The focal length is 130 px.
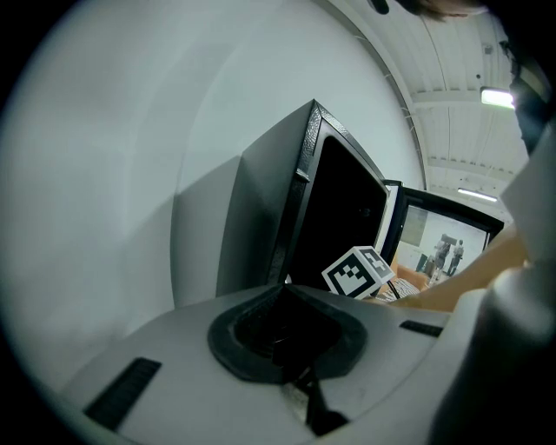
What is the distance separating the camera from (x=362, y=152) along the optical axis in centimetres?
21.4

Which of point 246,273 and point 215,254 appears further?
point 215,254

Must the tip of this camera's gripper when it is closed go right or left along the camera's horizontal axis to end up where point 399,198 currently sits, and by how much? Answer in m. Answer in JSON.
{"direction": "right", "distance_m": 0.336}

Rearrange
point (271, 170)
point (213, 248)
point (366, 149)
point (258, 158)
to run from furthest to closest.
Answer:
point (366, 149) → point (213, 248) → point (258, 158) → point (271, 170)

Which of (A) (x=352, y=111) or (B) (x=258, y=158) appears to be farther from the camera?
(A) (x=352, y=111)

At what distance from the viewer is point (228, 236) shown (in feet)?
1.294

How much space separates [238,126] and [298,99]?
321mm

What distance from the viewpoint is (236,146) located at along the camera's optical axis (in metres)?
0.414

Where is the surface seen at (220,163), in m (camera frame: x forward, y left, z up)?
(0.405, 0.205, 0.196)

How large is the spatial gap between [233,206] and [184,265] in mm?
304

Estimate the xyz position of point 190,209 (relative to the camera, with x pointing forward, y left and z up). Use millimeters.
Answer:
(394, 304, 38)

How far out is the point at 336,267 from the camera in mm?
176

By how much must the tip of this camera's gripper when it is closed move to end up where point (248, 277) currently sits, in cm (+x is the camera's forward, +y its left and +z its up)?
(11.0, 6.4, -4.8)

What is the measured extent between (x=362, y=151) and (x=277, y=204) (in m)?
0.203

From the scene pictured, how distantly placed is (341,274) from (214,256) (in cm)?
46.6

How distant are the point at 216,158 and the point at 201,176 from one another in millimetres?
81

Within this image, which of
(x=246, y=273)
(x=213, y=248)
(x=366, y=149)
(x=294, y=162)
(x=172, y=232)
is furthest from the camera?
(x=366, y=149)

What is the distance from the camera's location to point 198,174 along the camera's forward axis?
379mm

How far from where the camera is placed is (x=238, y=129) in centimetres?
39.6

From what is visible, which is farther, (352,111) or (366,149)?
(366,149)

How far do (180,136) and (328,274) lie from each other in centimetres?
47.2

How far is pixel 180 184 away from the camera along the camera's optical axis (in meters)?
0.357

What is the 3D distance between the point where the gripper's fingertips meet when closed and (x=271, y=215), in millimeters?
97

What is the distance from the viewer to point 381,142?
90.0cm

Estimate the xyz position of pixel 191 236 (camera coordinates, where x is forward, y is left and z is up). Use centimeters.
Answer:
(41.4, 31.6, -5.6)

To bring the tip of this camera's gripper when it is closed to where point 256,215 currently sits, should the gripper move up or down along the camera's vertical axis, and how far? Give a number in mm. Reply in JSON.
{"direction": "up", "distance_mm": 62}

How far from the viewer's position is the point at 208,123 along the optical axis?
341 mm
